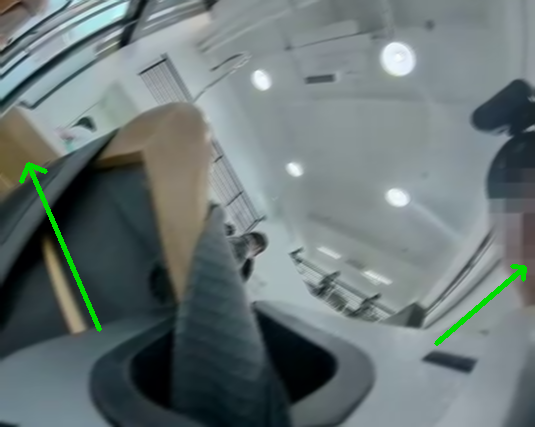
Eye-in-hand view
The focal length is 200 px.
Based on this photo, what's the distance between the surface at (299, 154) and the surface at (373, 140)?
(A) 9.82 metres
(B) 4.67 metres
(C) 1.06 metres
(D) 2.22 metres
D
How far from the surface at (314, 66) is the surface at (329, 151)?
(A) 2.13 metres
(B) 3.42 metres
A
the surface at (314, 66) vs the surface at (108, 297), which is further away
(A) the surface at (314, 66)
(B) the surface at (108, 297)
A
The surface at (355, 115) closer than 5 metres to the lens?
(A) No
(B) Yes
B
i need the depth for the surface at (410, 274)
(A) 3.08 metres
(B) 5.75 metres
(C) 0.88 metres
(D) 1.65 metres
B
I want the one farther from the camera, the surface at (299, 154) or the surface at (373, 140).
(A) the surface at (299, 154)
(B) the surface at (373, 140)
A
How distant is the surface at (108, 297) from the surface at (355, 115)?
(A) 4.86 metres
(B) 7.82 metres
A
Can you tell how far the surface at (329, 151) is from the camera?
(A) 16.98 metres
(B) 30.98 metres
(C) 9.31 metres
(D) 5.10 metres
D
